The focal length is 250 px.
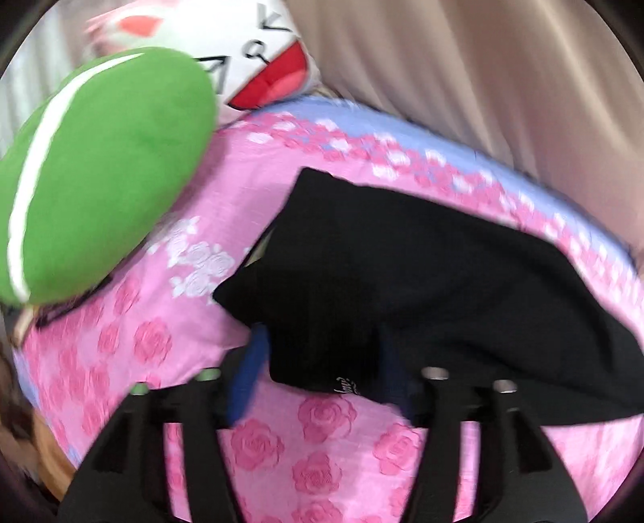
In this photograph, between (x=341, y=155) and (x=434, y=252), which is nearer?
(x=434, y=252)

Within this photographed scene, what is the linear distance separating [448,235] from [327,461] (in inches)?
8.79

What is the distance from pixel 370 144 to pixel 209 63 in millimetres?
292

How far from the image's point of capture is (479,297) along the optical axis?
0.190 metres

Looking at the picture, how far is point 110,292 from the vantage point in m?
0.181

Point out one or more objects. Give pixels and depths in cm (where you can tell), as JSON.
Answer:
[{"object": "pink rose-print bedsheet", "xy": [281, 449], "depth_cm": 13.1}, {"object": "green plush cushion", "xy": [100, 169]}, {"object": "black pants", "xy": [422, 282], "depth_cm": 18.4}]

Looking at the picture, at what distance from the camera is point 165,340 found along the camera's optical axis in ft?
0.540

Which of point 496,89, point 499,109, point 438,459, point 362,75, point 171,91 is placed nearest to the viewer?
point 438,459

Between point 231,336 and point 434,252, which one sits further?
point 434,252

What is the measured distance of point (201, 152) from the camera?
0.223 m

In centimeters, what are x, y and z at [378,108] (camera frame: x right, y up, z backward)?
(11.8, 31.8, -43.4)

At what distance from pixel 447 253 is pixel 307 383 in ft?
0.537

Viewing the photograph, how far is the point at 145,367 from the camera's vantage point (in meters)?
0.148

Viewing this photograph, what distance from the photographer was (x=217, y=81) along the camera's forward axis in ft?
0.937

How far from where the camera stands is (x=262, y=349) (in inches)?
3.83

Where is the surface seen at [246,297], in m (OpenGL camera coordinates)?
(-0.050, -0.024, -0.159)

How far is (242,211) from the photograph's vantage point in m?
0.251

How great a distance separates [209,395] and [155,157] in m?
0.206
